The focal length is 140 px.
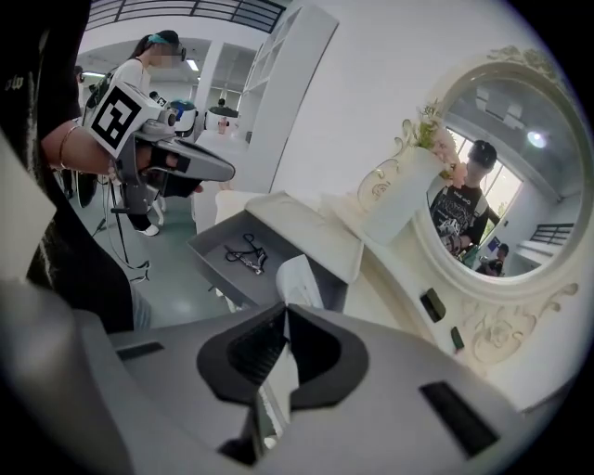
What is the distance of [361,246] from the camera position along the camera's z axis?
291 mm

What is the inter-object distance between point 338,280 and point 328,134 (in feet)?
2.088

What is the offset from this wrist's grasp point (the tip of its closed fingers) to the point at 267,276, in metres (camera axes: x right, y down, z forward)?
(-0.035, 0.018, 0.134)

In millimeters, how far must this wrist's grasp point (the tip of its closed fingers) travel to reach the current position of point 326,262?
138

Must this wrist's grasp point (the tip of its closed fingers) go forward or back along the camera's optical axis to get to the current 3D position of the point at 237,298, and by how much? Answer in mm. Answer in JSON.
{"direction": "forward", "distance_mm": 59}

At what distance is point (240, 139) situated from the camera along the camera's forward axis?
1.136 metres

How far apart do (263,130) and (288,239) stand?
86.2 centimetres

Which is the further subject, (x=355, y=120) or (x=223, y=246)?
(x=355, y=120)

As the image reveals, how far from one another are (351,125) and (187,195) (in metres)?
0.592

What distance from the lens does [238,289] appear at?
0.504 ft

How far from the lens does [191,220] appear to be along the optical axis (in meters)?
1.210

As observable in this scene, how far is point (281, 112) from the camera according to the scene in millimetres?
703

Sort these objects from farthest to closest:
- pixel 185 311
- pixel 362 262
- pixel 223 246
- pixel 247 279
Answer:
pixel 185 311, pixel 362 262, pixel 223 246, pixel 247 279

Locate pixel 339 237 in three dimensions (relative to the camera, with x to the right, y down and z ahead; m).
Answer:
(0.104, 0.000, 0.297)

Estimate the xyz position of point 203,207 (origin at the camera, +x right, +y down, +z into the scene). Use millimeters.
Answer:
(-681, -230, 976)

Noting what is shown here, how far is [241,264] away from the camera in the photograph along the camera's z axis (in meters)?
0.239

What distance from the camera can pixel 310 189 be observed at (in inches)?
26.85

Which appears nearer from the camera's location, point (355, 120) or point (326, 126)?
point (355, 120)

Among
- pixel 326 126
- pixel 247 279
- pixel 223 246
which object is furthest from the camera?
pixel 326 126

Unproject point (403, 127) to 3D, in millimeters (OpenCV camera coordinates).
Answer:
(316, -310, 272)

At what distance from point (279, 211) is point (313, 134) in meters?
0.607

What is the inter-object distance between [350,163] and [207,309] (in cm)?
108.7

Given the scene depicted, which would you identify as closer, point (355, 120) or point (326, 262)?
point (326, 262)

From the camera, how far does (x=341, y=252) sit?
25.9 centimetres

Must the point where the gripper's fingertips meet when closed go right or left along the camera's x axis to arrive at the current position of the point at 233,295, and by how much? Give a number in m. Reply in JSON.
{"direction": "left", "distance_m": 0.068}

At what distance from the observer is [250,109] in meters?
1.021

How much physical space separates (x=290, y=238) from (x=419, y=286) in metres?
0.315
